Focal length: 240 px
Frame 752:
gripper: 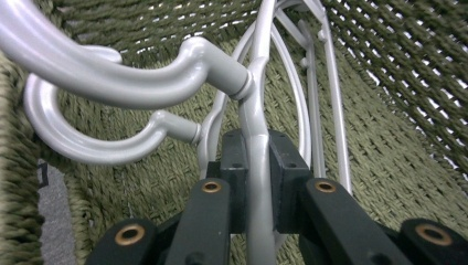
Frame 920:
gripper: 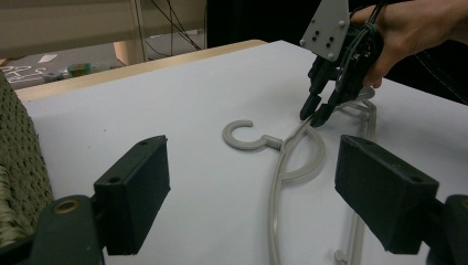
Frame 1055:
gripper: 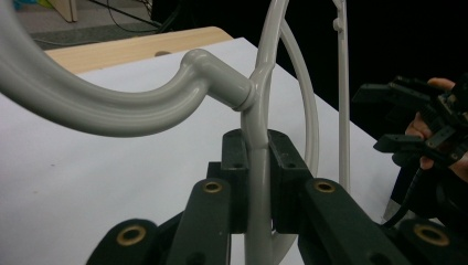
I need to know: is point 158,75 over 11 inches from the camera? yes
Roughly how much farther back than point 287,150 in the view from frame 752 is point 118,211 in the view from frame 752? 3.2 inches
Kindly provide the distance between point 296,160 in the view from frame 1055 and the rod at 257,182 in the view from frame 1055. 0.6 inches
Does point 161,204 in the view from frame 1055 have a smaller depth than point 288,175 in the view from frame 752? no
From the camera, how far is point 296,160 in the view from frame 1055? 3.2 inches
